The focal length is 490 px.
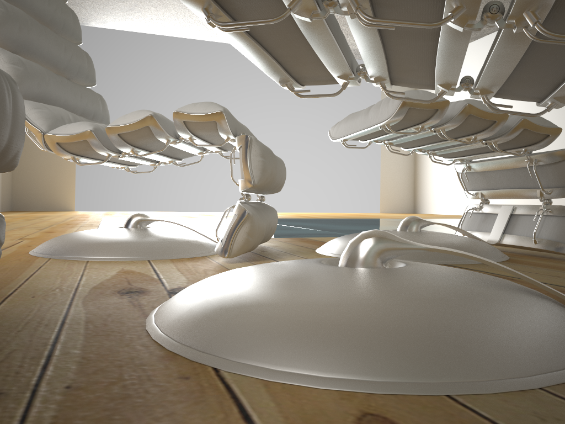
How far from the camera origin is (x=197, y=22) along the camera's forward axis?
6283 millimetres

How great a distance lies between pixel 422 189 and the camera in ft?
26.0

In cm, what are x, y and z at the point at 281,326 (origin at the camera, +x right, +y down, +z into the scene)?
(0, 12, 44)

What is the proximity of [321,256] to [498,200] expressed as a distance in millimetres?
5751

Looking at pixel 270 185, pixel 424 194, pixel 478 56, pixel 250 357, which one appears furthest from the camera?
pixel 424 194

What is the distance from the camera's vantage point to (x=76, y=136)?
46.0 inches

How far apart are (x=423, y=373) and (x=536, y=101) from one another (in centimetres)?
57

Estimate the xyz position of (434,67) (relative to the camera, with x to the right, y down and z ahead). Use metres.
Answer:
(0.21, -0.18, 0.67)

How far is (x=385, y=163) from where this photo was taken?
7955 millimetres

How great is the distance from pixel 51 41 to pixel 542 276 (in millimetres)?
1428

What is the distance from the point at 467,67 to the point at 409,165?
5.96ft

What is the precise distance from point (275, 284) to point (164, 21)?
638cm

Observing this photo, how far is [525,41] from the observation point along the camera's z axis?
19.8 inches

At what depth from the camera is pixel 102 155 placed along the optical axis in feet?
4.34

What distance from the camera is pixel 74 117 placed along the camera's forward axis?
132cm

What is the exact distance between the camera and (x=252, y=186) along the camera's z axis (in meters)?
1.13

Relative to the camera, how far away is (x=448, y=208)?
24.0 feet

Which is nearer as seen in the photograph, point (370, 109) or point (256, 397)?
point (256, 397)

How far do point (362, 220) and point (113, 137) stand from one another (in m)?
3.30

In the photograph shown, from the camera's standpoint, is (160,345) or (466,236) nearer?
(160,345)

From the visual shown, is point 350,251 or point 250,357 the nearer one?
point 250,357

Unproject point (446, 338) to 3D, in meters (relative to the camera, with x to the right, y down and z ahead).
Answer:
(0.14, 0.12, 0.42)

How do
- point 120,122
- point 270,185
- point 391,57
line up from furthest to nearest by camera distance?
point 270,185 > point 120,122 > point 391,57
